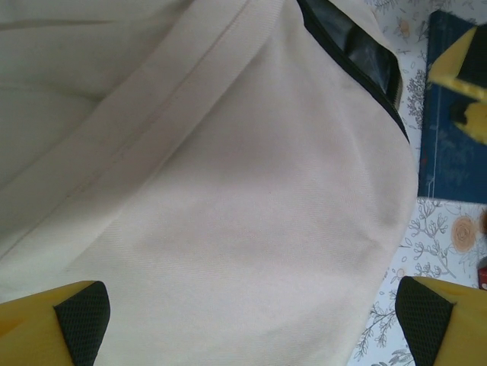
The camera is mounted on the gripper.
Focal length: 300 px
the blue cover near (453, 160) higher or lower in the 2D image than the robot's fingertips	higher
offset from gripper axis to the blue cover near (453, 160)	8.1 in right; 1.4 in down
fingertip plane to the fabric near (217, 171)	2.9 in
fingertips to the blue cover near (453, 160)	11.5 in
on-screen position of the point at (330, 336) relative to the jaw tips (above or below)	below
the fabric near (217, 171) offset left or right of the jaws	0.7 in left
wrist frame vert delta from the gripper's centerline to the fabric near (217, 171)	0.4 in up
